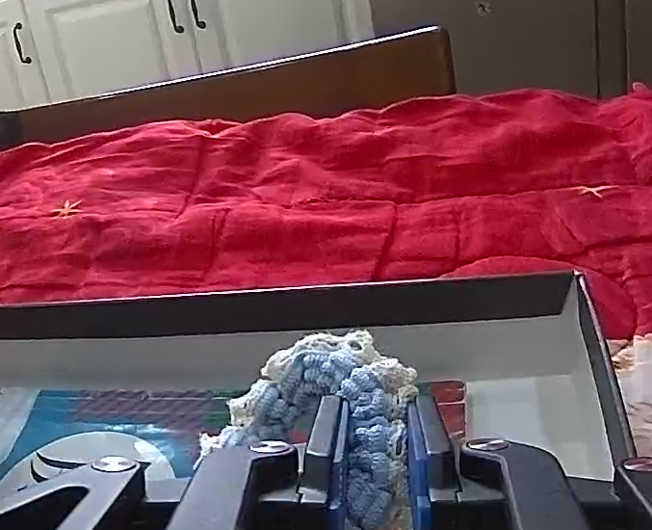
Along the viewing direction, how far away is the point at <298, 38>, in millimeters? about 1614 millimeters
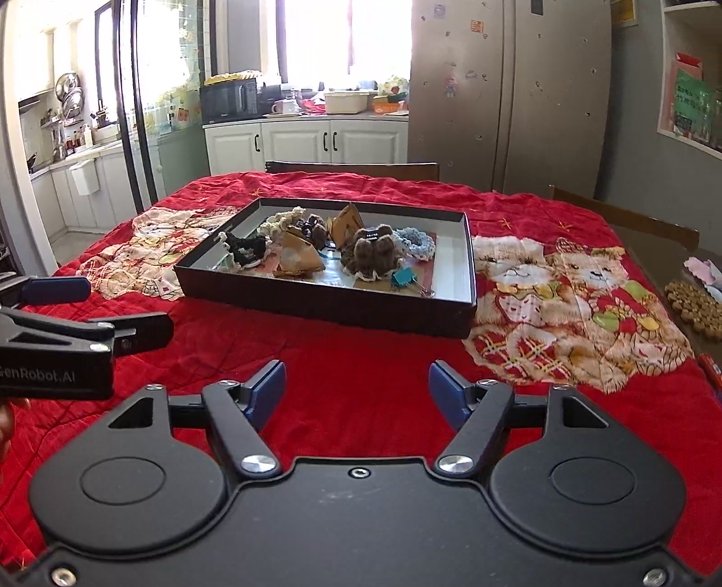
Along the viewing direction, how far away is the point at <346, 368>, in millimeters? about 276 millimeters
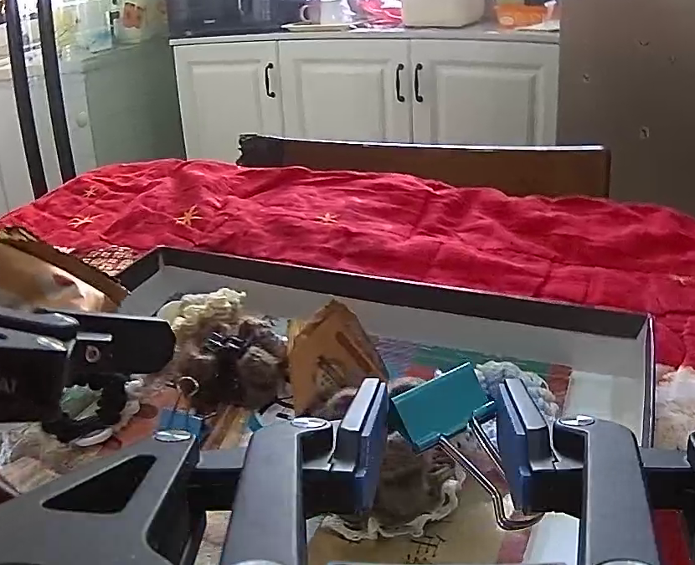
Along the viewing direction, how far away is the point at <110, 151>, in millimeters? about 2166 millimeters
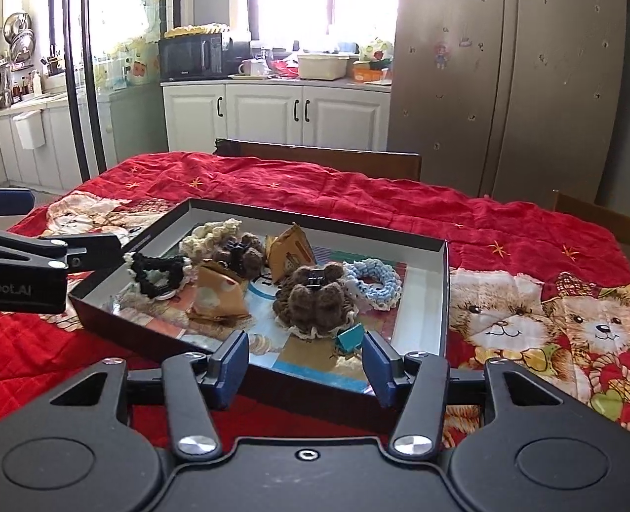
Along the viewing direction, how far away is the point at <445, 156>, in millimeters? about 1321 millimeters
